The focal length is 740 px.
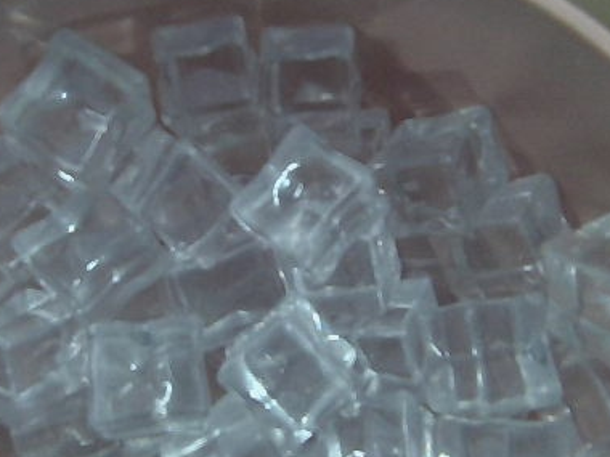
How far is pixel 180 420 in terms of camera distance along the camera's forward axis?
15.9cm

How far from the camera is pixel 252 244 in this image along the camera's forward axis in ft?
0.531

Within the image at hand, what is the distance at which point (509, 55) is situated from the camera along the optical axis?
0.143 meters

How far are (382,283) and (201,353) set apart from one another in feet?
0.142

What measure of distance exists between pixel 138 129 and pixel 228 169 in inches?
0.84

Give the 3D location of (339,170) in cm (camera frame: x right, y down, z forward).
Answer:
(0.7, -1.2, 16.1)

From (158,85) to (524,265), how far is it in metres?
0.088

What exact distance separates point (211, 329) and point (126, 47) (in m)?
0.064

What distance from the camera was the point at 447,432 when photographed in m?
0.171

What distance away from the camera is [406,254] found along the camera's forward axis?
17.3 centimetres

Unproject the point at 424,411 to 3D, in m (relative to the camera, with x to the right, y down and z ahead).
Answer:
(0.027, 0.041, 0.170)

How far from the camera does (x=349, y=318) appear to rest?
16.8cm

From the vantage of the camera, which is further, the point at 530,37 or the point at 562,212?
the point at 562,212

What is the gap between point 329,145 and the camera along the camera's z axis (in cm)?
16.4

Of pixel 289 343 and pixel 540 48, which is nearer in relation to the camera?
pixel 540 48

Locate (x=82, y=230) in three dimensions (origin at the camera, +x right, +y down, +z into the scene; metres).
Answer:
(-0.048, 0.000, 0.158)

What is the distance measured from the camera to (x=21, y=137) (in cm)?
14.5

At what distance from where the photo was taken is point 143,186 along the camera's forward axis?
0.516 feet

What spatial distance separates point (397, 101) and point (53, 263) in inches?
3.35

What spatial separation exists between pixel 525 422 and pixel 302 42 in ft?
0.317
